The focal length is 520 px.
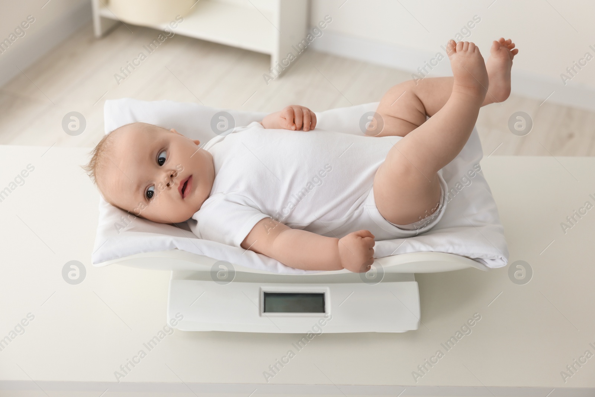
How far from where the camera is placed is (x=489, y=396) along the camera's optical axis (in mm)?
811

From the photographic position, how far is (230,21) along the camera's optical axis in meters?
2.26

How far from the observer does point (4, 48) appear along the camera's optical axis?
6.73 ft

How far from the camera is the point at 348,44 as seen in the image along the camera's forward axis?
7.43ft

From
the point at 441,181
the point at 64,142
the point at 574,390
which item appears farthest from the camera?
the point at 64,142

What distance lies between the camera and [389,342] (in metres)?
0.85

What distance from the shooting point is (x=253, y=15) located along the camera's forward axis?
90.4 inches

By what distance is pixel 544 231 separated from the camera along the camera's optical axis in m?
1.01

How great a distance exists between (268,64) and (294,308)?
1640 millimetres

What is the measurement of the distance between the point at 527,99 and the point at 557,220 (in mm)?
1220

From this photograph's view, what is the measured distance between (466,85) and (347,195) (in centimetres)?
30

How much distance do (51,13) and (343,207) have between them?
1.88 metres

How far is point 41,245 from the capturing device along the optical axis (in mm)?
965

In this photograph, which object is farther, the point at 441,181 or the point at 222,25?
the point at 222,25

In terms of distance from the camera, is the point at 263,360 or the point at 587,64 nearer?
the point at 263,360

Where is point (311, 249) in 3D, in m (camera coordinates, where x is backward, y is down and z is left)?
(-0.85, 0.08, -0.02)

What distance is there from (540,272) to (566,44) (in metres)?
1.35

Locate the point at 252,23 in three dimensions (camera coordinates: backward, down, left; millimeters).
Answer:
(-2252, -762, 197)

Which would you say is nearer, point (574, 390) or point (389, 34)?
point (574, 390)

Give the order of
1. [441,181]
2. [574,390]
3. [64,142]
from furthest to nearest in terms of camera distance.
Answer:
[64,142], [441,181], [574,390]

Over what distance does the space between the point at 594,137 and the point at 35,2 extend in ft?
7.52

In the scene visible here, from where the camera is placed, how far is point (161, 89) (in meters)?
2.11

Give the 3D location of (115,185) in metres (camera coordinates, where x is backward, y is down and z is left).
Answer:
(-0.98, -0.02, 0.35)
